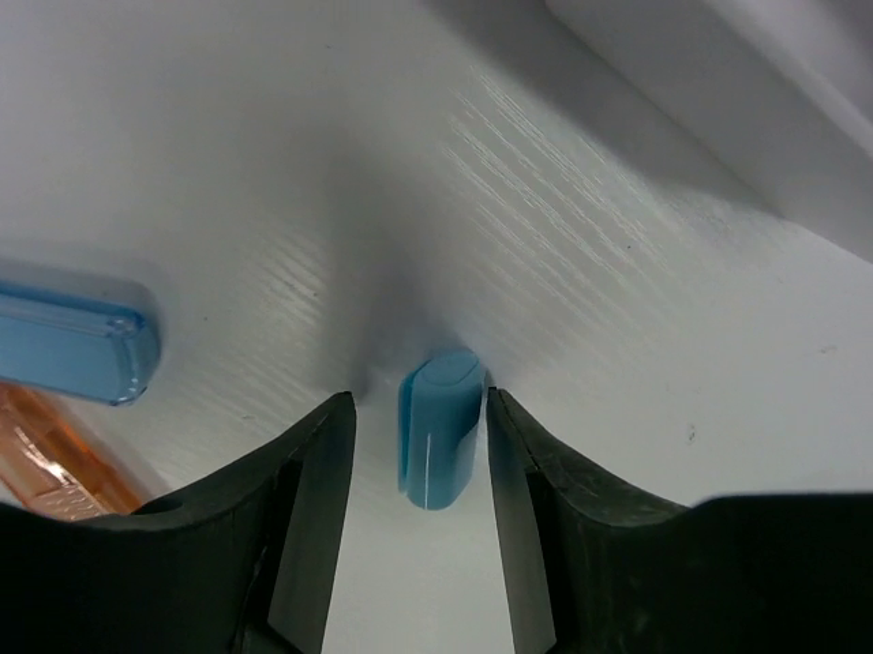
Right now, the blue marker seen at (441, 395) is 14 mm from the gripper tips.
